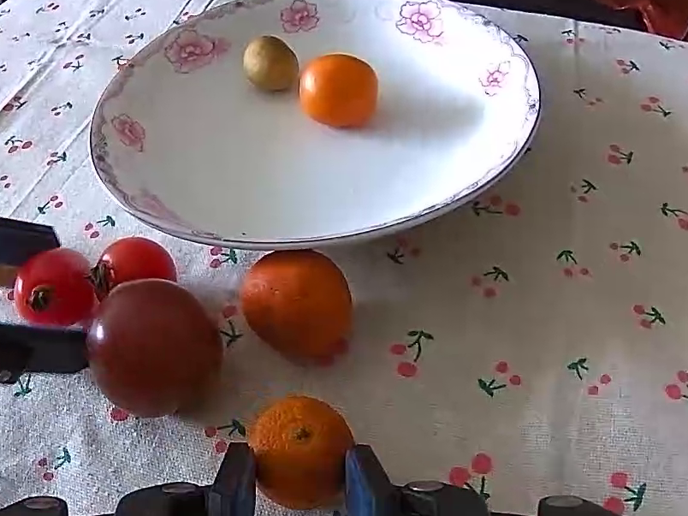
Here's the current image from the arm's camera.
The physical width of the small orange at (x=337, y=91) comes out to 3.2 cm.
The tangerine at (x=294, y=295) is roughly 3.4 cm across.
The estimated distance from the small orange at (x=337, y=91) to the white floral plate at (x=204, y=157) is 6.2 cm.
